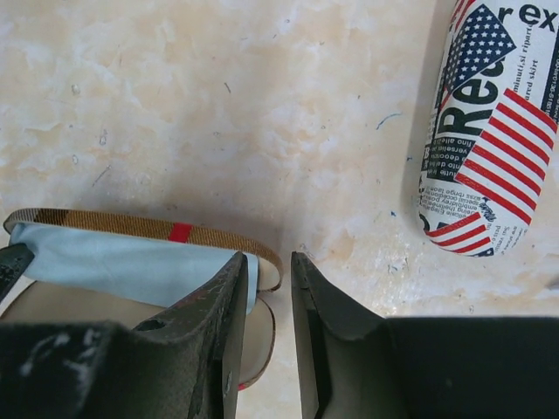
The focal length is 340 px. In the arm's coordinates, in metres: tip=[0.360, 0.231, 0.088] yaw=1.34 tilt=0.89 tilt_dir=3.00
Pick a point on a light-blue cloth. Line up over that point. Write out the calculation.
Light-blue cloth: at (155, 272)
Where the gripper would land: (283, 245)
Error right in the picture ≈ -0.074 m
Error up in the picture ≈ -0.015 m
Picture right, in the arm's axes = (cos(yaw), sin(yaw)) = (cos(1.34), sin(1.34)) = (0.229, 0.973)
Picture up, in the arm's axes = (-sin(yaw), cos(yaw)) = (-0.973, 0.229)
Move = error right × picture right + error up × picture up = -0.074 × (0.229, 0.973) + (-0.015) × (-0.973, 0.229) = (-0.002, -0.075) m
Target = tip + move = (0.360, 0.231) + (-0.002, -0.075) = (0.358, 0.156) m
Distance to move = √((-0.002)² + (-0.075)²) = 0.075 m
Already lined up (within 0.02 m)? 0.075 ≥ 0.02, so no
